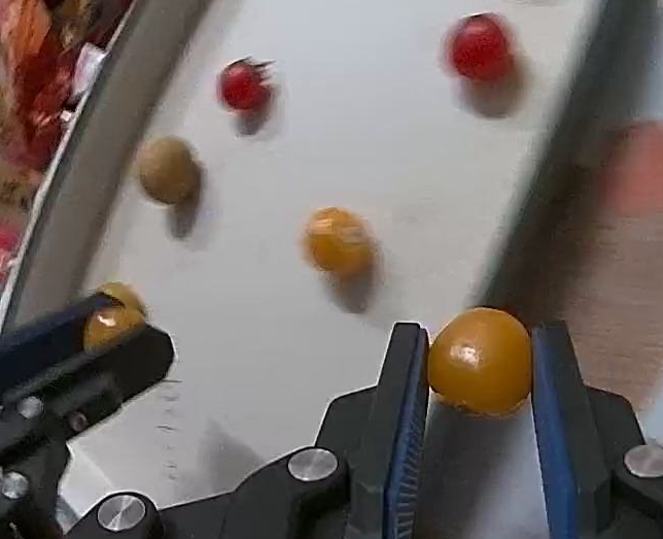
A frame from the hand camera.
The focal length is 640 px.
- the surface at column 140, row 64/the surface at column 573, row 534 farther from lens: the surface at column 140, row 64
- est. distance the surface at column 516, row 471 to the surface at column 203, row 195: 16.4 centimeters
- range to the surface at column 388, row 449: 8.5 centimeters
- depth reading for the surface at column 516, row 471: 18.4 centimeters
